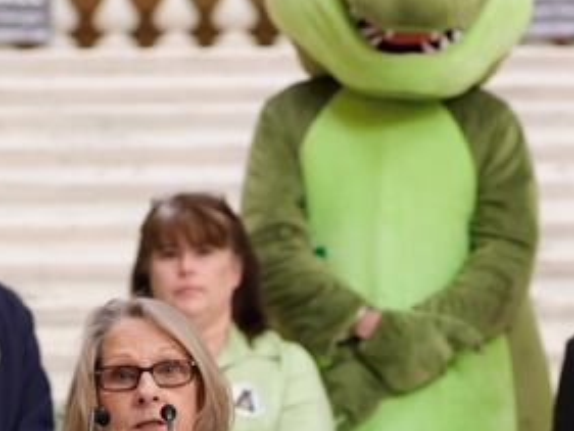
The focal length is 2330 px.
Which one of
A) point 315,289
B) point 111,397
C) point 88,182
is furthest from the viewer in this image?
point 88,182

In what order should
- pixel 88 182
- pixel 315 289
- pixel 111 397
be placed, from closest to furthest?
pixel 111 397 → pixel 315 289 → pixel 88 182

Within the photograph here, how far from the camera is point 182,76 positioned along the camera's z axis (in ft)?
27.1

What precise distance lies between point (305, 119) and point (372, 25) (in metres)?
0.26

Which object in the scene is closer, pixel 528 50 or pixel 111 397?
pixel 111 397

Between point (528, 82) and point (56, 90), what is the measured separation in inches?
63.2

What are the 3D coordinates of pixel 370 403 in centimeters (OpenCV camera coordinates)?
(16, 35, 440)

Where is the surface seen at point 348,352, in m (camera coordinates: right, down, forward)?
(0.12, 0.26, 4.41)

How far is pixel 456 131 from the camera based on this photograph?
460cm

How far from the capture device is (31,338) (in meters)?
4.47

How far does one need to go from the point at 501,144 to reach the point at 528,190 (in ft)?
0.35

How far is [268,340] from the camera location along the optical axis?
4.32 meters

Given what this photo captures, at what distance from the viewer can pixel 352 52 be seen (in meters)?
4.54

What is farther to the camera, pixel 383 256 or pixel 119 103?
pixel 119 103

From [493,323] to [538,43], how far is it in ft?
16.8

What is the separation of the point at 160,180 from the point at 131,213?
8.1 inches

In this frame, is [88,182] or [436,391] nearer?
[436,391]

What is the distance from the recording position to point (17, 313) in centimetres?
448

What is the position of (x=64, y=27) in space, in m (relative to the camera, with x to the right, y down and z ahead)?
(-0.87, -0.73, 9.08)

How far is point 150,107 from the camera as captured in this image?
7.83 metres

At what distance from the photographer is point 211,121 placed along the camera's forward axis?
304 inches

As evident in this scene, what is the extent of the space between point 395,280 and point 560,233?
2.56 m

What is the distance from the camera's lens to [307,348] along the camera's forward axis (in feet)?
14.5
